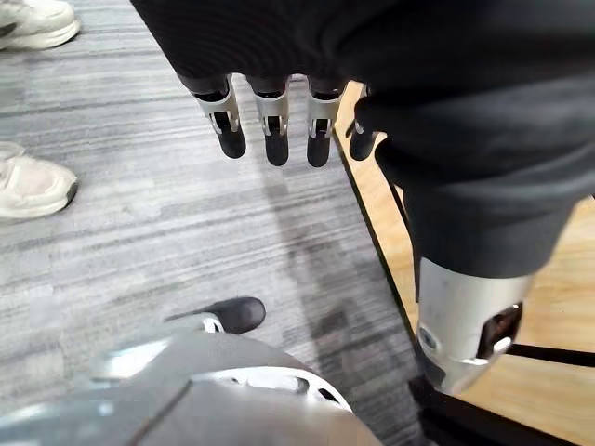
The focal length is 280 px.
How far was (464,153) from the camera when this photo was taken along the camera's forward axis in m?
0.066

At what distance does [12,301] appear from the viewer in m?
0.551

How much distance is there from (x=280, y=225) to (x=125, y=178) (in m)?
0.409

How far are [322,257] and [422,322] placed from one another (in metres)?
0.648

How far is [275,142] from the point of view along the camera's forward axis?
0.178 m

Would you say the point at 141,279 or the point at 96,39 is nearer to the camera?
the point at 141,279

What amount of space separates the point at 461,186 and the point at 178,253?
69.1 cm

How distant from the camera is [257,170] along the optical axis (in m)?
0.834

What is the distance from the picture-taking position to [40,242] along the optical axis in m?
0.602

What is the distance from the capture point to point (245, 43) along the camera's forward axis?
0.071 m

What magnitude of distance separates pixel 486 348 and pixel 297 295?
61.0 centimetres

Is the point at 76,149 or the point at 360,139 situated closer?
the point at 360,139

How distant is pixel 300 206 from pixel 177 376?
64.2cm

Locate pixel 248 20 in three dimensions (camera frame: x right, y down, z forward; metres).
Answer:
(-0.013, -0.048, 0.064)

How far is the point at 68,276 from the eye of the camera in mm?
591

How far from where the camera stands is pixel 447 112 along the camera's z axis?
6.3 cm

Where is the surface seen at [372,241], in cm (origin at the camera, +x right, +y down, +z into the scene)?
(20.0, 2.8, 83.9)

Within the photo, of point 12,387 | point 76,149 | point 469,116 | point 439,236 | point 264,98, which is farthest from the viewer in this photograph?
point 76,149

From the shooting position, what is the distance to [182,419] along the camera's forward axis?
164mm

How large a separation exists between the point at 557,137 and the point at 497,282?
0.047 m

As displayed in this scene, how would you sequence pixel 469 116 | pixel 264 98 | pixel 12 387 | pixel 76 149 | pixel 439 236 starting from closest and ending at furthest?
pixel 469 116 → pixel 439 236 → pixel 264 98 → pixel 12 387 → pixel 76 149

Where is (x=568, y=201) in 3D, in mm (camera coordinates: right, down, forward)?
(65, -8, 69)

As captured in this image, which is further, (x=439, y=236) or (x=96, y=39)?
(x=96, y=39)
